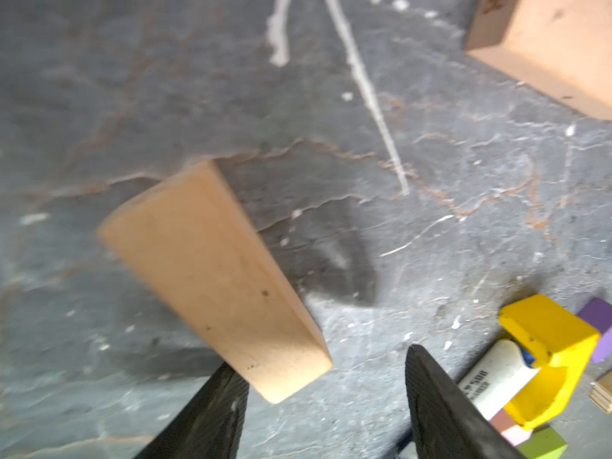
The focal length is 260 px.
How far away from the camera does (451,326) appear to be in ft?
0.412

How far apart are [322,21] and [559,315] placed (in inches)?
6.34

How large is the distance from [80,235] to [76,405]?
5.7 centimetres

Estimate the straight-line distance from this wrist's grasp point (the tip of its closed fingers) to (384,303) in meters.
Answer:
0.033

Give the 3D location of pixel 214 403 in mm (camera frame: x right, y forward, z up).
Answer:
(-23, 71, -42)

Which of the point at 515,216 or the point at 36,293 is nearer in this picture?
the point at 36,293

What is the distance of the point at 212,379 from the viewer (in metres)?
0.078

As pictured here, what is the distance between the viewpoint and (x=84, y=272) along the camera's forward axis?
2.92 inches

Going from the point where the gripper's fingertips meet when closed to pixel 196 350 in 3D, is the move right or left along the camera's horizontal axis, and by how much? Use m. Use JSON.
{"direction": "left", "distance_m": 0.045}

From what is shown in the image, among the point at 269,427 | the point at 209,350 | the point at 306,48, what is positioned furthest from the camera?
the point at 269,427

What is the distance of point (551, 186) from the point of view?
4.08 inches

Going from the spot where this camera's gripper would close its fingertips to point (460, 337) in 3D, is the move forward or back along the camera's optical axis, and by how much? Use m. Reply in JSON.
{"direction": "forward", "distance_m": 0.035}

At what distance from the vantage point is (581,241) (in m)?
0.126

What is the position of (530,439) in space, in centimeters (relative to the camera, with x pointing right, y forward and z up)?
(19.5, 21.5, -17.0)

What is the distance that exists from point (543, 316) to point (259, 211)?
0.146 m

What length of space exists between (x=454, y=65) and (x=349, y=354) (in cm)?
11.0

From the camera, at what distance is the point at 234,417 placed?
0.285ft

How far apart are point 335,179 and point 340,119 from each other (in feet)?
0.054

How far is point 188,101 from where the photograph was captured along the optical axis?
0.063 metres

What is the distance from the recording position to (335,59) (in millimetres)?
65

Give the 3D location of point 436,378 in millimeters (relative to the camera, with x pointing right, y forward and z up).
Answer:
(40, 76, -42)

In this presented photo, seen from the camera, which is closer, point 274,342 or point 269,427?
point 274,342

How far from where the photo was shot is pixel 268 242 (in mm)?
83

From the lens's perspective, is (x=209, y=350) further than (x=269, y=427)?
No

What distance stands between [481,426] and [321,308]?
56mm

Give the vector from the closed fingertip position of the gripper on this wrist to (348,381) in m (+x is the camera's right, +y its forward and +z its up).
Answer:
(0.013, 0.026, -0.019)

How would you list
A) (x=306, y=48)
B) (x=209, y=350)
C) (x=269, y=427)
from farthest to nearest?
(x=269, y=427)
(x=209, y=350)
(x=306, y=48)
